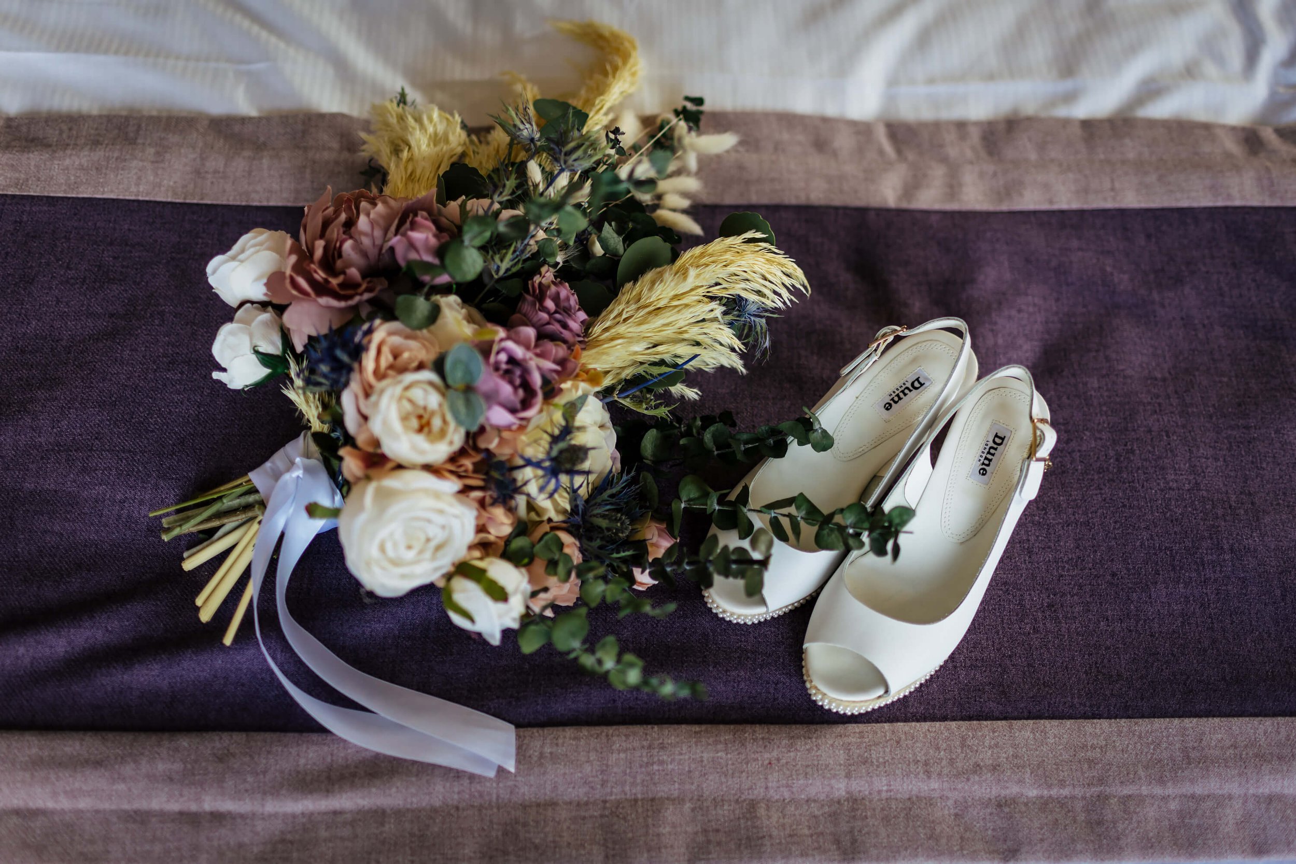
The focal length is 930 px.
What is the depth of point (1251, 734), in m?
0.656
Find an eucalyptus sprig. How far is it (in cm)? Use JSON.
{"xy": [730, 442], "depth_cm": 60.2}
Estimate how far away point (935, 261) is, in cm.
77.1
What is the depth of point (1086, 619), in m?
0.670
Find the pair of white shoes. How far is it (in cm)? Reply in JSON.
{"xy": [888, 473], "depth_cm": 65.4}
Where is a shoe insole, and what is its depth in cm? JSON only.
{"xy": [954, 510], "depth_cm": 68.7}
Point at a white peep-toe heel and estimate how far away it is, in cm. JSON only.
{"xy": [934, 554], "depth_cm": 67.5}
